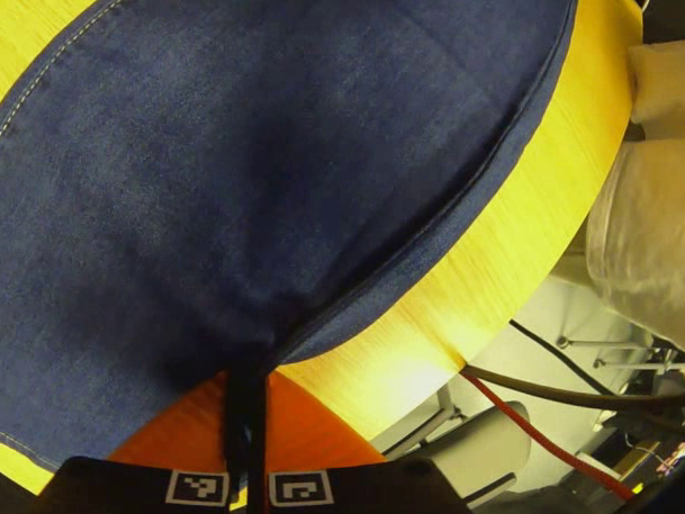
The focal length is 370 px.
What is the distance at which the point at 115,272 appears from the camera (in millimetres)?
109

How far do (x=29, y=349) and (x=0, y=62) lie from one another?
5.79 inches

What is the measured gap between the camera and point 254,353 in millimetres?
132

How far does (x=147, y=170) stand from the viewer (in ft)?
0.346

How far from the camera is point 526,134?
148 millimetres

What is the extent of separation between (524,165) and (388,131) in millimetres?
76

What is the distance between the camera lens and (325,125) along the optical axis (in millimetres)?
121

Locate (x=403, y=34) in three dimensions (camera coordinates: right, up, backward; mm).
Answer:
(32, 101, -121)

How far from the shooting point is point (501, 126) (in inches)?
5.64

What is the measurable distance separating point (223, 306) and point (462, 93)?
0.455ft

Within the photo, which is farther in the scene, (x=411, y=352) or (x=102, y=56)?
(x=411, y=352)

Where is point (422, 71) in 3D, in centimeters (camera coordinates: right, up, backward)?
(3.7, 8.3, -12.7)

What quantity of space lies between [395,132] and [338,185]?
0.033 metres

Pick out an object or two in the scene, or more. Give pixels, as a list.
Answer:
- red cable (547, 444)

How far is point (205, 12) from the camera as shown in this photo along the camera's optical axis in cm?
9.7

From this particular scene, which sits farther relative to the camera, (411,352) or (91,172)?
(411,352)

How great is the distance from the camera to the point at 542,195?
6.36 inches
